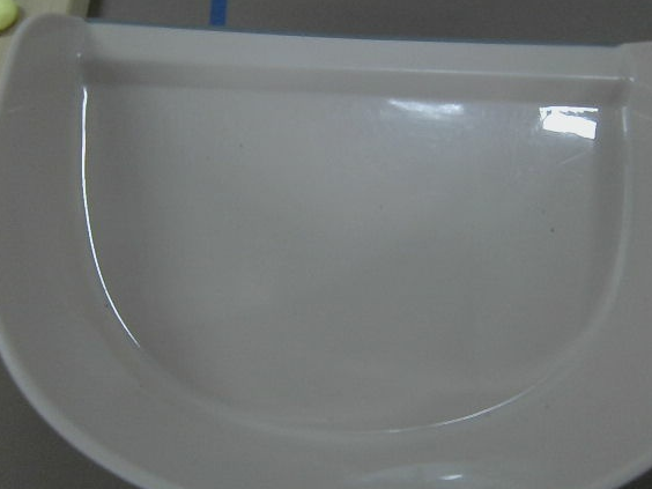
How far into the scene is the spot at column 443, row 230, counting from the camera?
A) 64.5 cm
B) 20.3 cm
C) 43.8 cm
D) 29.8 cm
B)
I'd like the distance from the camera to the spot at column 117, row 281.
A) 11.3 cm
B) 35.4 cm
C) 20.0 cm
C)
How far is the spot at column 310, row 278 from where the picture was taken?
A) 20.0 cm
B) 34.0 cm
A)
Please report the distance between the lens and the spot at column 23, row 304.
A) 26.3 cm
B) 17.5 cm
B)
